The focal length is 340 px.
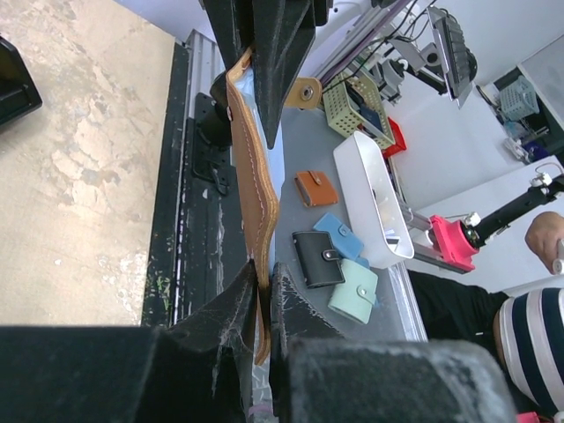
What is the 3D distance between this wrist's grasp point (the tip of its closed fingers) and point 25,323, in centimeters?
31.5

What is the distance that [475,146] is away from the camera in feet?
8.613

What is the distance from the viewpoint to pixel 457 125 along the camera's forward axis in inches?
110.05

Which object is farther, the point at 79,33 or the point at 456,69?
the point at 456,69

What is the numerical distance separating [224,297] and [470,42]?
3127mm

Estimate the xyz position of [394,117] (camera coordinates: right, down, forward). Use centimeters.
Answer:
(106.5, -95.5, 337.1)

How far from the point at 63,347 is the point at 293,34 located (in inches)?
7.06

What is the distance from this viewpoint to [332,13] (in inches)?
17.28

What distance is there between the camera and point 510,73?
2788 mm

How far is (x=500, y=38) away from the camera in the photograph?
2.553 meters

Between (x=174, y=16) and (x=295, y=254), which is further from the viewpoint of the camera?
(x=174, y=16)

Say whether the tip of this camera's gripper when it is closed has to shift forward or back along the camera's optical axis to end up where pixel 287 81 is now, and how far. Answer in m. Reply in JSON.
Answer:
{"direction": "forward", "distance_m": 0.043}

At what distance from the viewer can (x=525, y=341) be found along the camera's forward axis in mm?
901

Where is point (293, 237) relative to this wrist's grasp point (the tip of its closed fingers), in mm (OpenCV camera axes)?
(20, 17, 482)

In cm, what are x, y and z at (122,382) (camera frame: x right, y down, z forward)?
(-1.6, 1.7, 3.4)

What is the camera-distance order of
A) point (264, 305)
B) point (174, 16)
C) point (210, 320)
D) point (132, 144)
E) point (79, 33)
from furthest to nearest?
point (174, 16) > point (79, 33) > point (132, 144) > point (264, 305) > point (210, 320)

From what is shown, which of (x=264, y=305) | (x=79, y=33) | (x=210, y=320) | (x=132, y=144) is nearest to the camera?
(x=210, y=320)

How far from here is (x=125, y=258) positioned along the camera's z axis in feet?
1.385

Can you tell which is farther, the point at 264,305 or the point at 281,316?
the point at 264,305

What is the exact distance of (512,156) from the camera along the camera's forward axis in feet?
7.880

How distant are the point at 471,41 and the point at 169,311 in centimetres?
299.3

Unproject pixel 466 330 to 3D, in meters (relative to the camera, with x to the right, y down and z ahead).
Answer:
(0.549, 0.352, 1.035)

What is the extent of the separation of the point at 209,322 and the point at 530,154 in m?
3.057

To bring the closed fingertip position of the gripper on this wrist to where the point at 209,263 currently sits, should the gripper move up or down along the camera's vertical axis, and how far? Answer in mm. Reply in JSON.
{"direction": "down", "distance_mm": 45}

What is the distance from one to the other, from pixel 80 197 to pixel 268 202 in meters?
0.390

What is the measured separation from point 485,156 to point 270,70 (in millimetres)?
2840

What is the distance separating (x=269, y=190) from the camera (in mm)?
122
